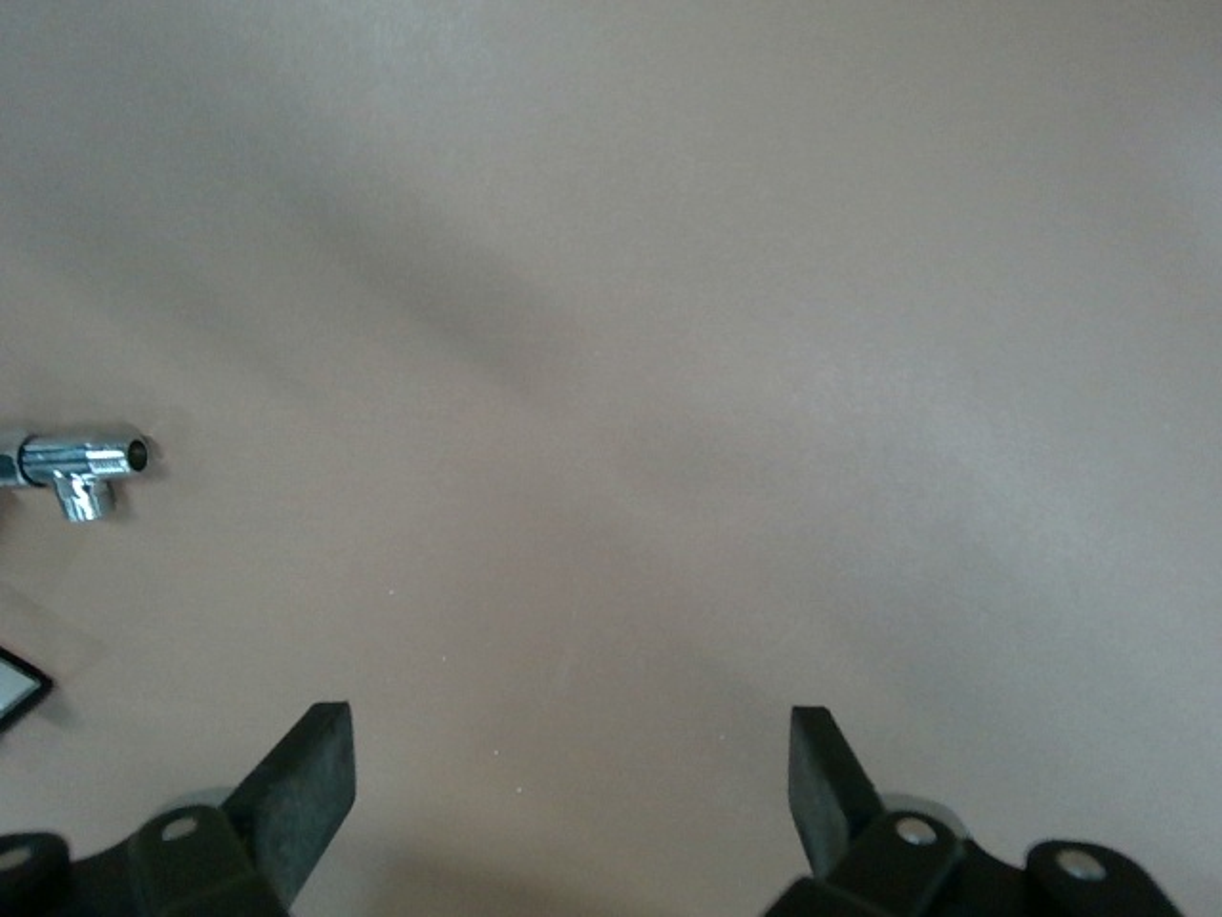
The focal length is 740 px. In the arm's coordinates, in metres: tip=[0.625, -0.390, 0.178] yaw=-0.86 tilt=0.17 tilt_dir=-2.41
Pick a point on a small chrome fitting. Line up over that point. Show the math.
Small chrome fitting: pixel (75, 470)
Spot straight below the gripper: (591, 499)
Offset right in the picture ≈ -0.224 m
Offset up in the picture ≈ 0.024 m
Picture right, in the arm's axes = (cos(yaw), sin(yaw)) = (cos(-0.86), sin(-0.86)) = (0.652, -0.758)
Picture up, in the arm's axes = (-sin(yaw), cos(yaw)) = (0.758, 0.652)
Move = offset right * picture right + offset up * picture up = -0.224 * (0.652, -0.758) + 0.024 * (0.758, 0.652) = (-0.128, 0.185) m
Target = tip + move = (0.625, -0.390) + (-0.128, 0.185) = (0.497, -0.205) m
Distance to move = sqrt((-0.128)^2 + 0.185^2) = 0.225 m
Lined up to begin with (within 0.02 m)? 0.225 >= 0.02, so no
